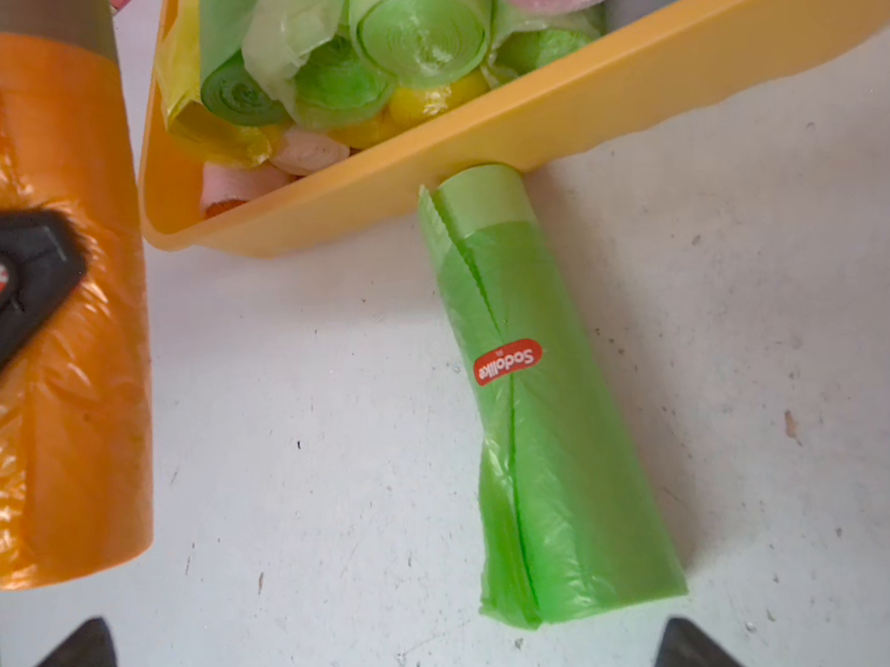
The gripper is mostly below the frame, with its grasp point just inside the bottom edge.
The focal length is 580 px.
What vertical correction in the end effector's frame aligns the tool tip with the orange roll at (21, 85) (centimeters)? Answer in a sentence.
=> The up/down move of the end effector in its own frame that lines it up with the orange roll at (21, 85) is 7.2 cm up.
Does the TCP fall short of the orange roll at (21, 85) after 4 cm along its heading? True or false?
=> True.
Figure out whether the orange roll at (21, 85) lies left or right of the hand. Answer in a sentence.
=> Compared with the jaws, the orange roll at (21, 85) is off to the left.
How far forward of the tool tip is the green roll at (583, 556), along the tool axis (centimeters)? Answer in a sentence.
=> Looking down the gripper's axis, the fingertips are behind the green roll at (583, 556) by 5.8 cm.
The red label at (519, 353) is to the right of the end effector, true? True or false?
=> True.
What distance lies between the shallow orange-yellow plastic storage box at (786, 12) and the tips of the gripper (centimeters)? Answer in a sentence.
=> The distance from the fingertips to the shallow orange-yellow plastic storage box at (786, 12) is 16.6 cm.
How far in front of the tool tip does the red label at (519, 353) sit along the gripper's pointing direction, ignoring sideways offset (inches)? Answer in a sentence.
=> The along-axis distance from the fingertips to the red label at (519, 353) works out to 4.2 in.
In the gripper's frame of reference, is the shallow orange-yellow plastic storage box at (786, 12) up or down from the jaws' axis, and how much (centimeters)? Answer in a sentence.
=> The up/down offset of the shallow orange-yellow plastic storage box at (786, 12) from the tool axis, in the gripper's frame, is 8.7 cm up.
